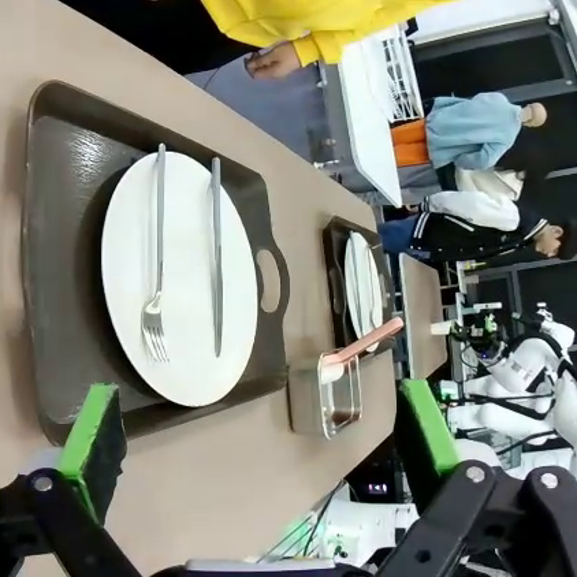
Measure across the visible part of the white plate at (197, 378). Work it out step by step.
Physical size ≈ 25.5 cm
Edges: (154, 153), (205, 405)
Size in pixels = √((205 − 154)² + (405 − 153)²) = 257 px
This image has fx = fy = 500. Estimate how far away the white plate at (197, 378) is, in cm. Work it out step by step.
Distance = focal length × physical size ÷ size in pixels = 500 × 25.5 ÷ 257 = 49.6 cm
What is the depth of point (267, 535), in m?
0.58
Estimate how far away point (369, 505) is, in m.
1.08
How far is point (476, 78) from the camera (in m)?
4.39
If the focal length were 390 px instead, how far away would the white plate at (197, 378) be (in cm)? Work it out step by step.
Distance = focal length × physical size ÷ size in pixels = 390 × 25.5 ÷ 257 = 38.7 cm
